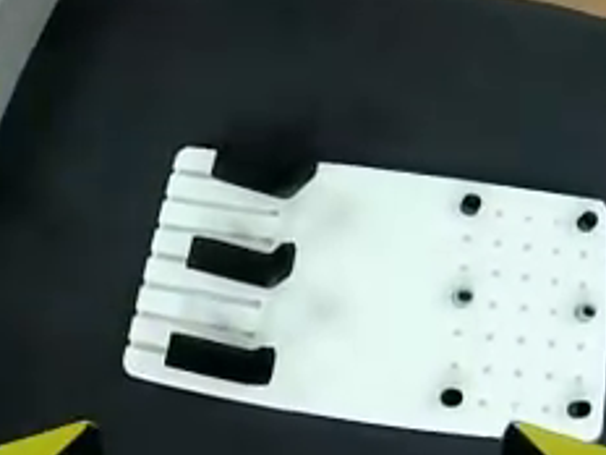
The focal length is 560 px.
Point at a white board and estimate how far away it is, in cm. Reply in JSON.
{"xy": [372, 333], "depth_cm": 32.1}
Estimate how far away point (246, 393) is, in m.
0.31
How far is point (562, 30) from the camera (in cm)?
39.5
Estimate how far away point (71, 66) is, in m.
0.42
